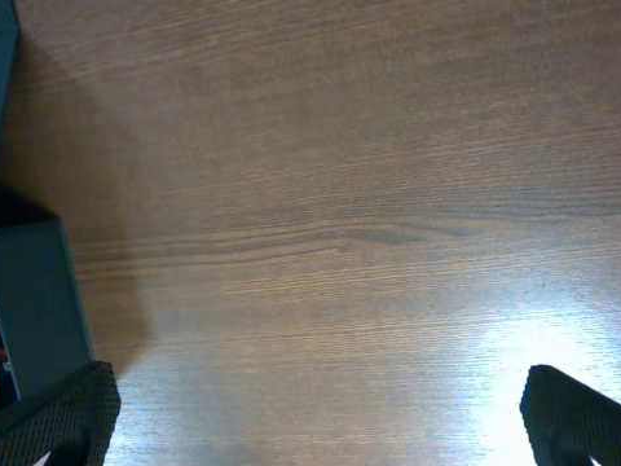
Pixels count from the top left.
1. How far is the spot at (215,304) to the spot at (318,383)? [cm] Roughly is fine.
12cm
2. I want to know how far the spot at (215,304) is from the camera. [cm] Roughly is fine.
38cm
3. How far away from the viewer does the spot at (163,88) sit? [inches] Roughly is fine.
14in
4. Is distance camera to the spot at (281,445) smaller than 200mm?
no
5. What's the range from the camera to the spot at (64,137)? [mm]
376mm
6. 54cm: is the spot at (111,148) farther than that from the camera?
no
